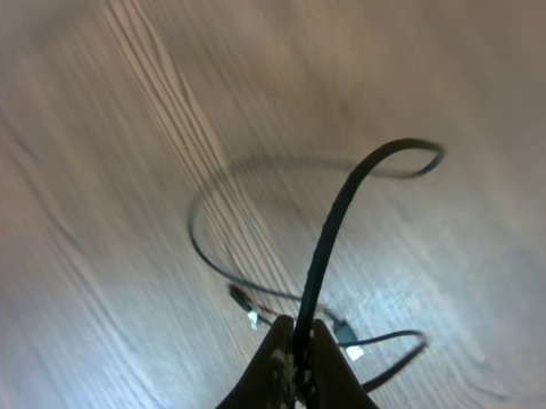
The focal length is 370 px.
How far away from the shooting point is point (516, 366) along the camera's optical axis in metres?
0.32

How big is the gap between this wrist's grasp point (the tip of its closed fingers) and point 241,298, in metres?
0.26

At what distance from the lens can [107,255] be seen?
360 millimetres

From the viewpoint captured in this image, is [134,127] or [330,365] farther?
[134,127]

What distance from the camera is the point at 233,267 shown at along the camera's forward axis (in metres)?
0.35

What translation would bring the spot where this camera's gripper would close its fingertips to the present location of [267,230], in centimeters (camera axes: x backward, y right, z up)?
(-25.1, -1.1, 1.0)

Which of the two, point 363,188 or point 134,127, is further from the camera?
point 134,127

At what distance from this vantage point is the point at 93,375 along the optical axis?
35.9cm

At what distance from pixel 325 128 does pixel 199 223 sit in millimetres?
147

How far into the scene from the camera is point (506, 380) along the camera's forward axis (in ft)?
1.06

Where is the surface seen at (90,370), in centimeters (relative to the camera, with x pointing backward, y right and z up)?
(-36.0, -17.1, -15.7)

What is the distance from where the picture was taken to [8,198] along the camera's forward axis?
0.37 m

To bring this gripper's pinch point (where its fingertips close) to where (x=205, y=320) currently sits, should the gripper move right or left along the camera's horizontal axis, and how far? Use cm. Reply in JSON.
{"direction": "left", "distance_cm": 6.9}

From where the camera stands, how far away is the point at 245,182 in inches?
13.76

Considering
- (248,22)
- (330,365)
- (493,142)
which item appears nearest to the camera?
(330,365)

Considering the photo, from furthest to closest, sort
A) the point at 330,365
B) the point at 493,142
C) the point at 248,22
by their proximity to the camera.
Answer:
1. the point at 248,22
2. the point at 493,142
3. the point at 330,365

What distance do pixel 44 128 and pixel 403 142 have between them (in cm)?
34.0

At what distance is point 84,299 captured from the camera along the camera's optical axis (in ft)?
1.19

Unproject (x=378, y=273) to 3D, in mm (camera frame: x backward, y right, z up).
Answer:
(-336, 98, -64)

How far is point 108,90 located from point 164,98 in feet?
0.18

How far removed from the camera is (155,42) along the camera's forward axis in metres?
0.36

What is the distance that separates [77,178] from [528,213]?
1.396 ft

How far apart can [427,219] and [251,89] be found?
205 millimetres

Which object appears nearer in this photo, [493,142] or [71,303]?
[493,142]

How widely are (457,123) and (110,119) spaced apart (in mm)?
328

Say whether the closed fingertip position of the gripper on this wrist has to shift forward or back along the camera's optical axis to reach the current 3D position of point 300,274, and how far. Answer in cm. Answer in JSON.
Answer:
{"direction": "forward", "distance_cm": 24.8}

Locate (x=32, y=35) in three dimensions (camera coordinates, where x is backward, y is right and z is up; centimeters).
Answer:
(-37.1, -22.9, 16.2)
